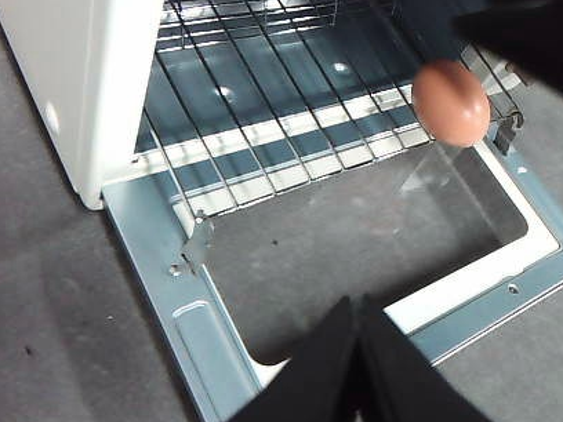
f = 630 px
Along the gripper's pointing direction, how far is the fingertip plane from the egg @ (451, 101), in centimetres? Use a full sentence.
Counting only the direction the gripper points, the egg @ (451, 101) is ahead of the jaw tips by 26.9 centimetres.

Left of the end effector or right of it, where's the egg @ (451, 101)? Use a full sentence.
In the photo, the egg @ (451, 101) is found to the right of the gripper.

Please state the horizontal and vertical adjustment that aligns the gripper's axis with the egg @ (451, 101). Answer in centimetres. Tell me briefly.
You'd move 5.6 centimetres right and 2.9 centimetres down.

